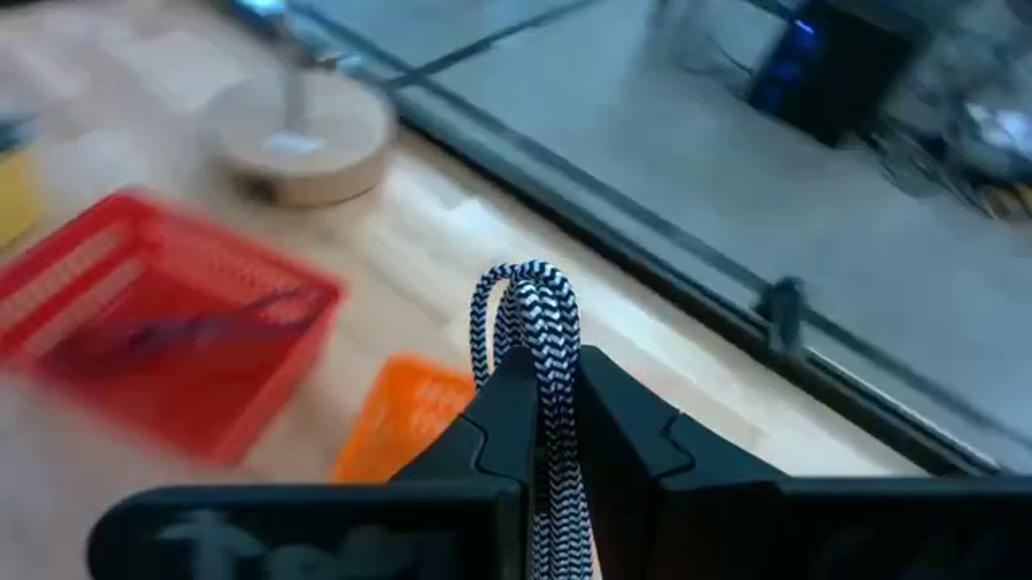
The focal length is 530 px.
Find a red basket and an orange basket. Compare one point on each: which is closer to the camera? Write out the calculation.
Red basket: at (137, 263), depth ≈ 31.9 cm
Orange basket: at (421, 395), depth ≈ 25.5 cm
Depths: 25.5 < 31.9
Closer to the camera: orange basket
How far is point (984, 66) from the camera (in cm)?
223.9
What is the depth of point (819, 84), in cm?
223.1
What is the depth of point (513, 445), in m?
0.067
